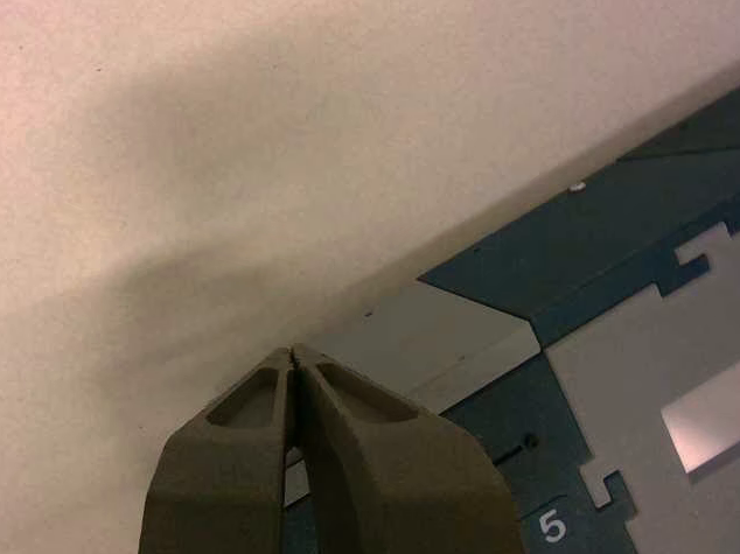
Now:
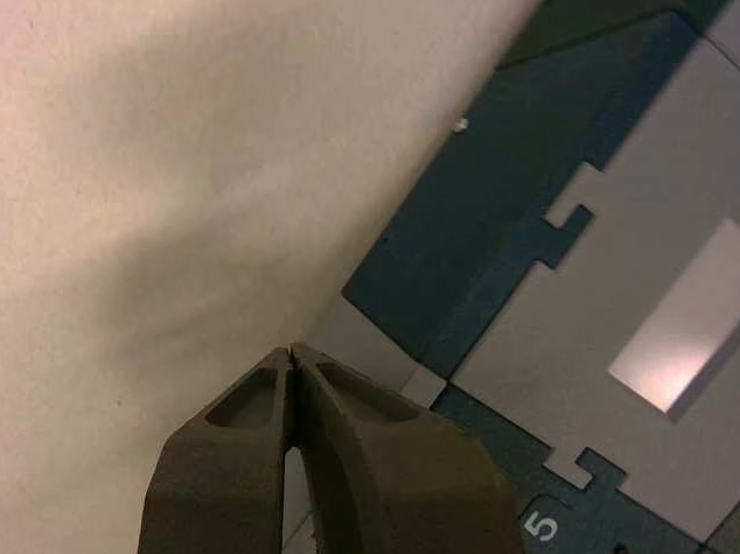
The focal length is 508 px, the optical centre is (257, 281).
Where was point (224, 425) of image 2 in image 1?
on the gripper
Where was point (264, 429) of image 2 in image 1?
on the gripper
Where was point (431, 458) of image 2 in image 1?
on the gripper
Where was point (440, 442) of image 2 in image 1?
on the gripper
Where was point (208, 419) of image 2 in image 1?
on the gripper
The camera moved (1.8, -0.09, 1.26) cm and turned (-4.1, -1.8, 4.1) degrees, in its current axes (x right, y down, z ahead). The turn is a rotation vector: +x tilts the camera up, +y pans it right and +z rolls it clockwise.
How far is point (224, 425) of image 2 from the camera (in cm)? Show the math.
In image 1: it moves with the camera, so can't triangulate
Depth by eye ≈ 9.3 cm
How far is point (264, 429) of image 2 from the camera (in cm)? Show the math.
In image 1: it moves with the camera, so can't triangulate
Depth by eye ≈ 8.8 cm
